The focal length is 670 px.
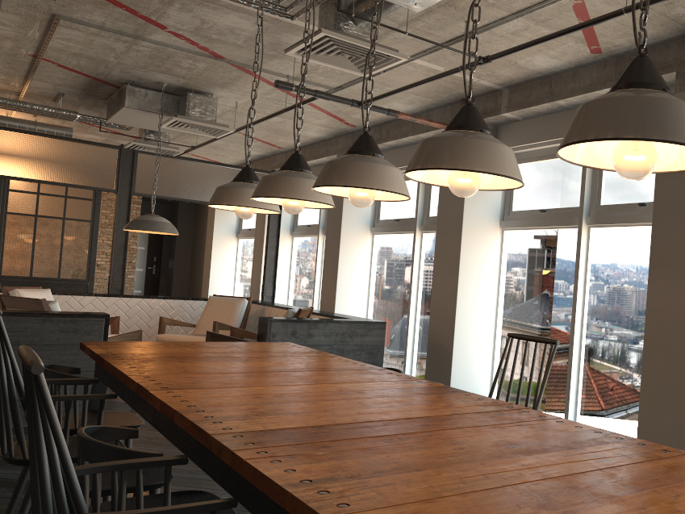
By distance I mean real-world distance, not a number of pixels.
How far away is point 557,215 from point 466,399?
3802 mm

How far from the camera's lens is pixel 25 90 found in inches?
355

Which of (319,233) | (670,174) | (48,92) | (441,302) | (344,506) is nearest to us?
(344,506)

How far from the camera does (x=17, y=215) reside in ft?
34.3

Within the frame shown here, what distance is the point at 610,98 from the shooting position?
1309mm

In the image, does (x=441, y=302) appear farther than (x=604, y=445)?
Yes

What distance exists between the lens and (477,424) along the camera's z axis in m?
2.15

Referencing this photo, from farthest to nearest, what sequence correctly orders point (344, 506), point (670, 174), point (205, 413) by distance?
point (670, 174)
point (205, 413)
point (344, 506)

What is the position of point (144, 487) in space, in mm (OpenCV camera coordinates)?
(-664, 812, 2609)

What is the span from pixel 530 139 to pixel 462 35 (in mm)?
1549

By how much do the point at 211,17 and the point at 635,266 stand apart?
3.77 m

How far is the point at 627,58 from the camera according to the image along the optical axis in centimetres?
482

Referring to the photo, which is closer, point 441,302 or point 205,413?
point 205,413

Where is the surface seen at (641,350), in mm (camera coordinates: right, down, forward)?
(2336, 748, 4962)

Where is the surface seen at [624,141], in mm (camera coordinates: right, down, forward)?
(606, -258, 1384)

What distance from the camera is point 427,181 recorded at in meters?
2.15

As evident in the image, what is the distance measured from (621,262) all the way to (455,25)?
229 centimetres

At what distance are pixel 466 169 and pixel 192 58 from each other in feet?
17.5

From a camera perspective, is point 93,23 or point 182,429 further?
point 93,23

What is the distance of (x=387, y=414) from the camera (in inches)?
90.3

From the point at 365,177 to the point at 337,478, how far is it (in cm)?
119

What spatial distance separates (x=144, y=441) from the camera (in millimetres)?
5179

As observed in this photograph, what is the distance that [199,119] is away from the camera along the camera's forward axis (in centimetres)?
784
